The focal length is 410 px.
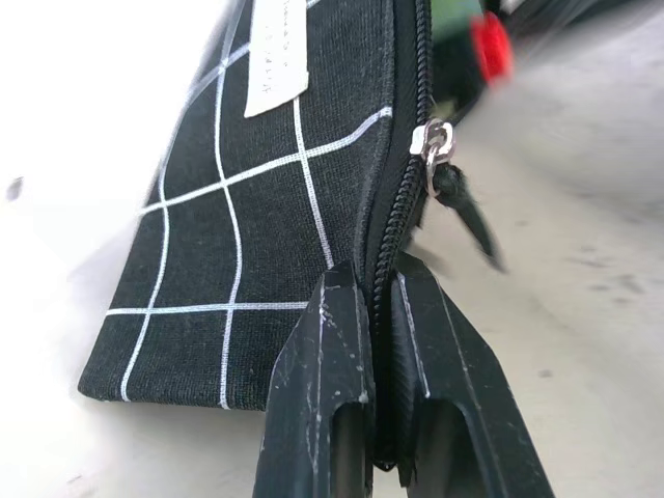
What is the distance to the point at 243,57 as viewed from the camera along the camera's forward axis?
0.147m

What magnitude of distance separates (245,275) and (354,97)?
6.2cm

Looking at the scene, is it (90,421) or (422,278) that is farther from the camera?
(90,421)

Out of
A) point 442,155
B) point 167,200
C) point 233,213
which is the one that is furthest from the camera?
point 167,200

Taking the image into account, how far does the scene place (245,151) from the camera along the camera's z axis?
14.0 centimetres

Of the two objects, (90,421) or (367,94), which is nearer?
(367,94)

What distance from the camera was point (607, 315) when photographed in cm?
14.9

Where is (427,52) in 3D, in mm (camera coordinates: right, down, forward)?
(22, -45, 92)

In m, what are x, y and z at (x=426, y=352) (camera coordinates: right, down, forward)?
(0.014, 0.015, 0.062)

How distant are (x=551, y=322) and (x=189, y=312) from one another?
5.04 inches

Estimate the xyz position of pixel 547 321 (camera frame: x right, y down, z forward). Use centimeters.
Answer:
(7.8, 2.6, 14.8)

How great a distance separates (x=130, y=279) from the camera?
15.9cm

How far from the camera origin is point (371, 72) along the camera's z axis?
0.104 m

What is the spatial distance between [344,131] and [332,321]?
61 millimetres

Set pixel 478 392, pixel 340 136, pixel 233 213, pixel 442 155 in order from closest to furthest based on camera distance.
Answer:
1. pixel 478 392
2. pixel 442 155
3. pixel 340 136
4. pixel 233 213

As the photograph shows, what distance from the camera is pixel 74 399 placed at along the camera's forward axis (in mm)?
138

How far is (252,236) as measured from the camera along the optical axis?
5.20 inches

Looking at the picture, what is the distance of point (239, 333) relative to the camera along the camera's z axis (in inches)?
4.72

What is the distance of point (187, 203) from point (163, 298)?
38mm

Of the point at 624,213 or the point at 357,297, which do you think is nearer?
the point at 357,297

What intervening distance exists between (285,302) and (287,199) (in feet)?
0.102

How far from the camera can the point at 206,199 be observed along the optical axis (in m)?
0.152

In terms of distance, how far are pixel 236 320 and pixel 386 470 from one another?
6.6cm
